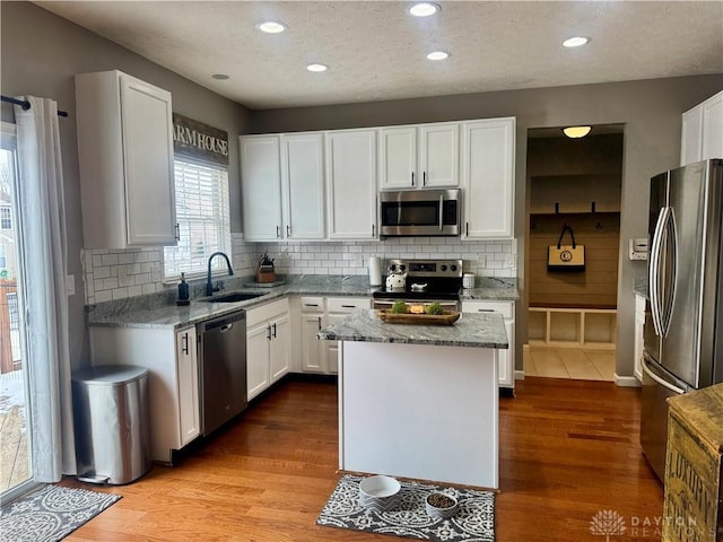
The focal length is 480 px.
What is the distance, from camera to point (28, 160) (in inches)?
99.2

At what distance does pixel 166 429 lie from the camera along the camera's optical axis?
9.68ft

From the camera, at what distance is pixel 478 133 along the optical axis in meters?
4.21

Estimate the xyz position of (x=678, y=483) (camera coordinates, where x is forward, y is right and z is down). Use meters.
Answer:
(1.32, 0.86, 0.58)

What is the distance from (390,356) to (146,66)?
8.97 ft

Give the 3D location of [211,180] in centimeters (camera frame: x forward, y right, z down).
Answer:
(441, -137, -83)

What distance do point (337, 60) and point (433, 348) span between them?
7.44ft

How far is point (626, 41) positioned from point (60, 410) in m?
4.16

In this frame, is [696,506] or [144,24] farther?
[144,24]

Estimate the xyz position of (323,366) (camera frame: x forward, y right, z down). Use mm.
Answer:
(4566, -358, 902)

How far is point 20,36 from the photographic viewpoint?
102 inches

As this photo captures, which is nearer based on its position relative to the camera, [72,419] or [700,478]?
[700,478]

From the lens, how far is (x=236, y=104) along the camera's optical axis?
15.7 feet

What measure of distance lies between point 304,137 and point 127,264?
2.09 meters

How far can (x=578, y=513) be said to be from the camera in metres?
2.43

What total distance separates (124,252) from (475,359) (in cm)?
243

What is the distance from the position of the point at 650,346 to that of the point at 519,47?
2.14m

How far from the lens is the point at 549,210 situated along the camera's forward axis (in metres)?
5.99

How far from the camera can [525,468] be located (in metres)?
2.88

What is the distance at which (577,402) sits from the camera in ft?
13.1

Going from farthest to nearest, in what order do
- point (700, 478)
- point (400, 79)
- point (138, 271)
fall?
point (400, 79) > point (138, 271) > point (700, 478)

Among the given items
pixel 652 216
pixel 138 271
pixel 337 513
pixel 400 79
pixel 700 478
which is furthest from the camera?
pixel 400 79

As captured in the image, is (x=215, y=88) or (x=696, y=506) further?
(x=215, y=88)
